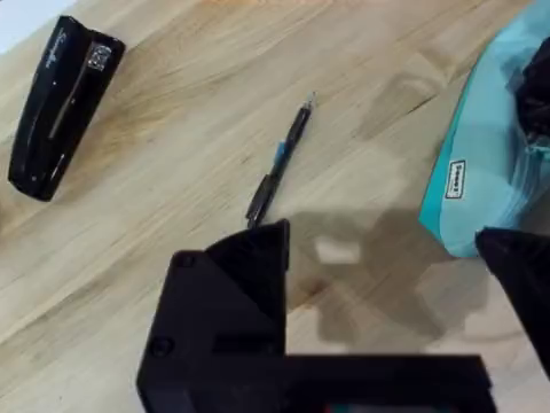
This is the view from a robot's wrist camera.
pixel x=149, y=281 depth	41.2 cm
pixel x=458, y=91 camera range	39.3 cm
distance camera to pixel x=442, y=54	40.1 cm
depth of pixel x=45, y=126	41.5 cm
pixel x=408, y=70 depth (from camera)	40.3 cm
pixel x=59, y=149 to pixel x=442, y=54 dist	39.1 cm
